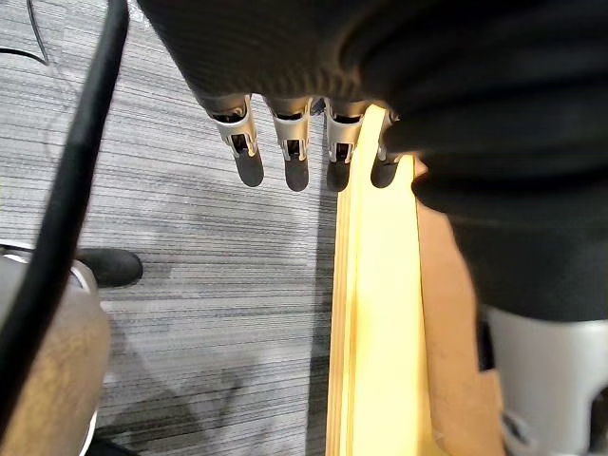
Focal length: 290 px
Is the spot at pixel x=532, y=195 nearer the camera than the spot at pixel x=484, y=344 is? Write 1 for yes and 0 for no.
1
Please report the distance between the lens and the spot at pixel x=491, y=309. Answer in centimetres. Just the number.
6.9
If you measured from the camera, would the spot at pixel x=314, y=294 or the spot at pixel x=465, y=290 be closer?
spot at pixel x=465, y=290
Quick one: depth of the spot at pixel x=222, y=225, in centimetres? Just the number.
57.0
How far away does the spot at pixel x=133, y=354 sit from the point where this was shot, in centimetres? Just the number.
48.7
Judging from the image, how far is the spot at pixel x=314, y=294 from the spot at pixel x=465, y=290, in centimetres? Just the number.
31.1
